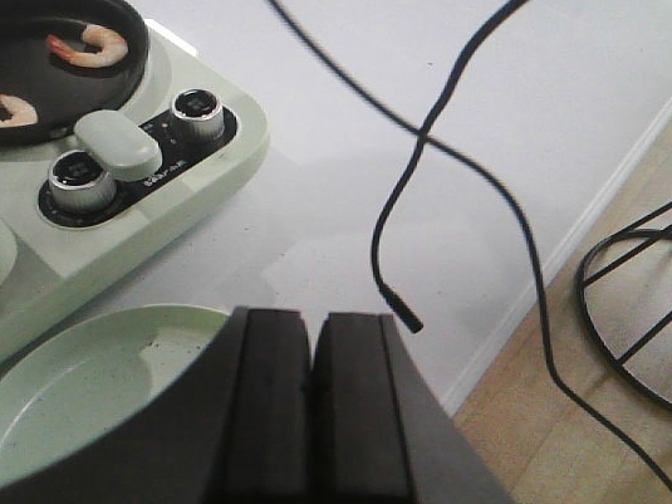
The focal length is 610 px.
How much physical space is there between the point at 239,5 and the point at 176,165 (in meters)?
0.282

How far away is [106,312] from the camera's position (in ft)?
1.227

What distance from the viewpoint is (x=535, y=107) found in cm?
53.8

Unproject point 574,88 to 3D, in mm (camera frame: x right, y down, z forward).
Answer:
(216, -148, 560)

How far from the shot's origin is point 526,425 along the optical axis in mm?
1215

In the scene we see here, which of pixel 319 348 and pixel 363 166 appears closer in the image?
pixel 319 348

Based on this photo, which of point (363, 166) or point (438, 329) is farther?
point (363, 166)

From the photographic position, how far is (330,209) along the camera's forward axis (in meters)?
0.444

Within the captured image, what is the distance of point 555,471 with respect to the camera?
1168 millimetres

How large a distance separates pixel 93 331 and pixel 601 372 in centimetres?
118.1

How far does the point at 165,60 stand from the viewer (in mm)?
434

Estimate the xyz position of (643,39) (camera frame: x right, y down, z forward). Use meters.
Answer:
(0.308, -0.213, 0.621)

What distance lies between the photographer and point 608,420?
1.237m

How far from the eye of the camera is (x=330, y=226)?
43.5 centimetres

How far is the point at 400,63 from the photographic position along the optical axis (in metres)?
0.552

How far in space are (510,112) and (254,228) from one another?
0.253 m

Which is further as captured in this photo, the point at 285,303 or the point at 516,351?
the point at 516,351

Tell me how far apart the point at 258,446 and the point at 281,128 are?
0.427 meters

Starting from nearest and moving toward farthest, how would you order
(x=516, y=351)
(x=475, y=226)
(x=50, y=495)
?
1. (x=50, y=495)
2. (x=475, y=226)
3. (x=516, y=351)

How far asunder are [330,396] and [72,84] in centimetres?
39.5

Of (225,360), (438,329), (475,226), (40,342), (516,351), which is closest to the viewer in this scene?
(225,360)

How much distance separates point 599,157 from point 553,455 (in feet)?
2.739

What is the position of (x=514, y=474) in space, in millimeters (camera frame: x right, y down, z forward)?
(320, 399, 1156)
